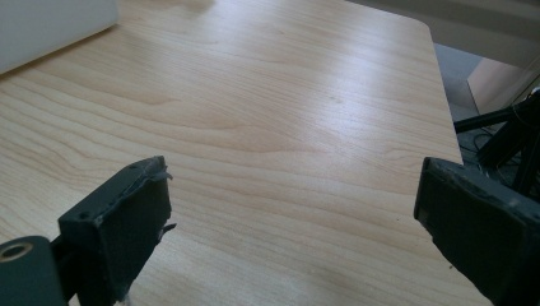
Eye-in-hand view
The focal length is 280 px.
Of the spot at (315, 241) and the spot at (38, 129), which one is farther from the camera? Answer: the spot at (38, 129)
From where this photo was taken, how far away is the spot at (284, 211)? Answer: 0.146 meters
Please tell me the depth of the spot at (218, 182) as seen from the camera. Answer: 0.152 meters
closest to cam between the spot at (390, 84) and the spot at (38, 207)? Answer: the spot at (38, 207)
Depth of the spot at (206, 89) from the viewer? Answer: 0.211 meters
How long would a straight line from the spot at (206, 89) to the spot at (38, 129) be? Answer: 0.106 meters
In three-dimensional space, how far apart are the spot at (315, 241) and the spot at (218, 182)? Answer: 0.060 meters
